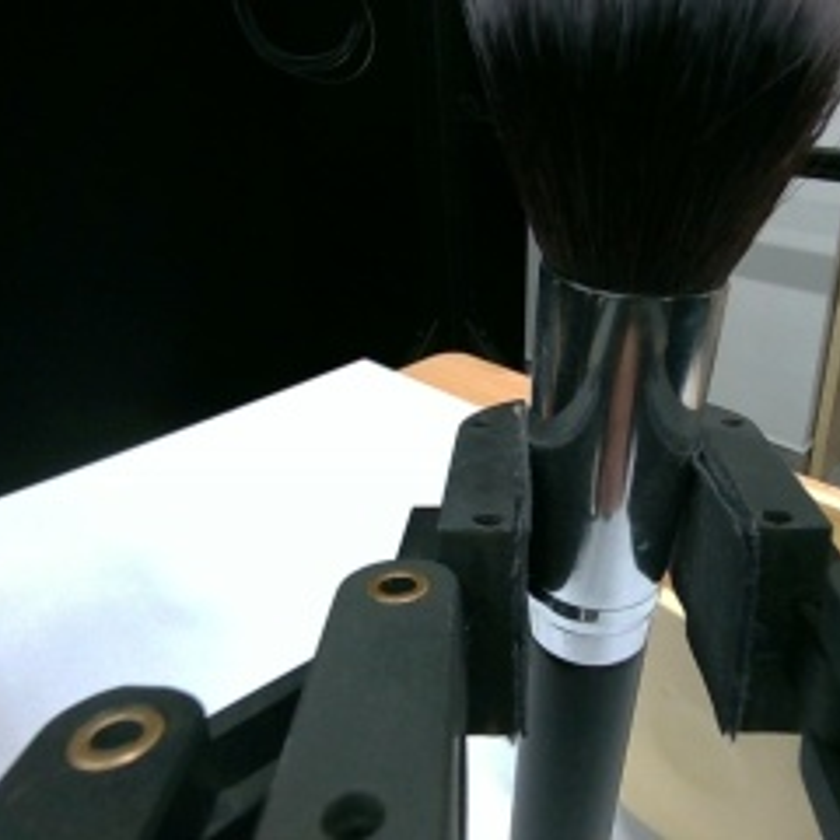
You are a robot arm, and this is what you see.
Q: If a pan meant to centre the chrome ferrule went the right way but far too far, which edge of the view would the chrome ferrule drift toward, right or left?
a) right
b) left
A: b)
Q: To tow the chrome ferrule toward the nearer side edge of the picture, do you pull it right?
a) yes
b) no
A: a)
